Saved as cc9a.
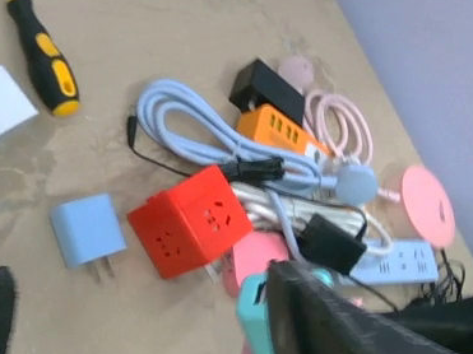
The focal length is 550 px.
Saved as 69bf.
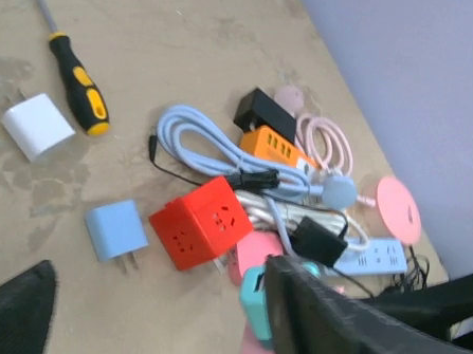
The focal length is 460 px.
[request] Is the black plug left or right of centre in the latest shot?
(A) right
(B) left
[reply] A
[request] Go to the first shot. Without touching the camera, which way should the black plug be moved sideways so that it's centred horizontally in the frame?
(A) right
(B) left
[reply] B
